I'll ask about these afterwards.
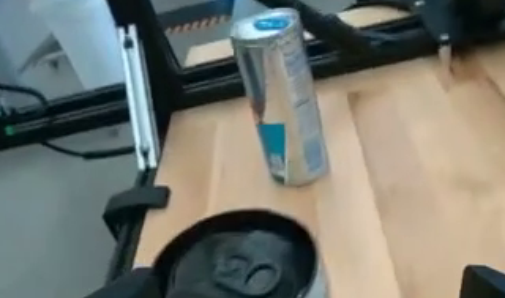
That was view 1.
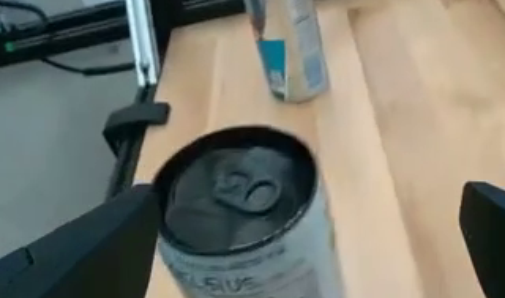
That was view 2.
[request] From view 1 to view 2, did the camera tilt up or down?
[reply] Down
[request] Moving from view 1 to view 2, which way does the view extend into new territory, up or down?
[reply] Down
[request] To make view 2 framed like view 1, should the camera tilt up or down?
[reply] Up
